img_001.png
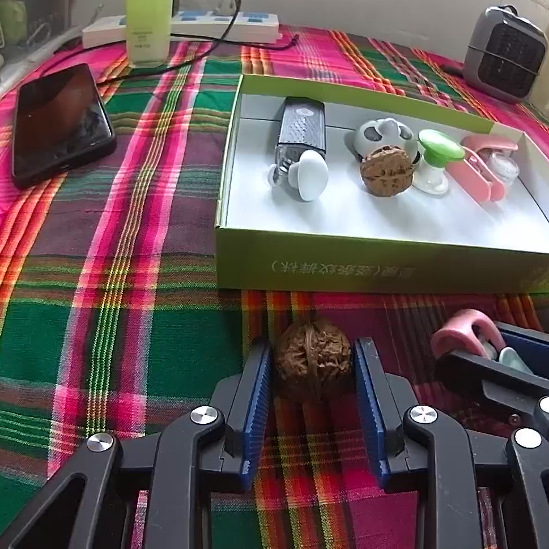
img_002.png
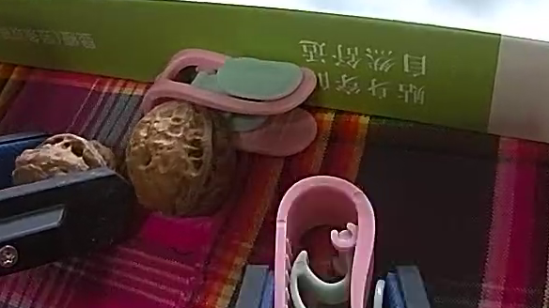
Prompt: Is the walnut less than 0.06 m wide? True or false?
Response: true

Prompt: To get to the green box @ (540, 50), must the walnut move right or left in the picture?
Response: right

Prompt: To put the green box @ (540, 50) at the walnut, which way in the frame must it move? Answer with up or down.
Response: down

